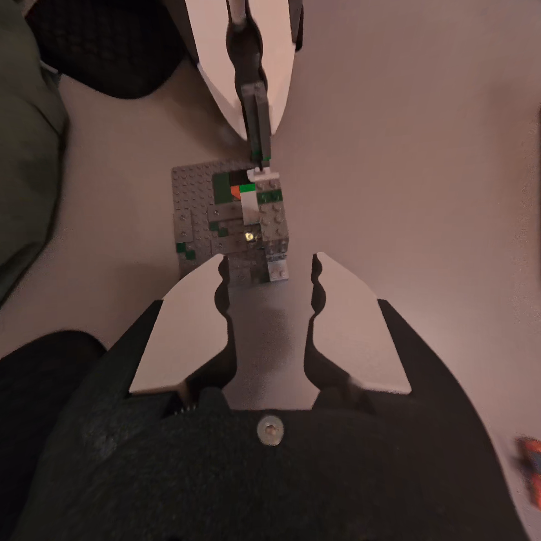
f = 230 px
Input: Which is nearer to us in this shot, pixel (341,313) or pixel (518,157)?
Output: Pixel (341,313).
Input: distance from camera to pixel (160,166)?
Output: 23 cm.
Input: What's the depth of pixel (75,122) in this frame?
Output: 24 cm.
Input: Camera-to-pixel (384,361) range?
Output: 7 cm.
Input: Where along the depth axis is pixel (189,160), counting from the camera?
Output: 23 cm.
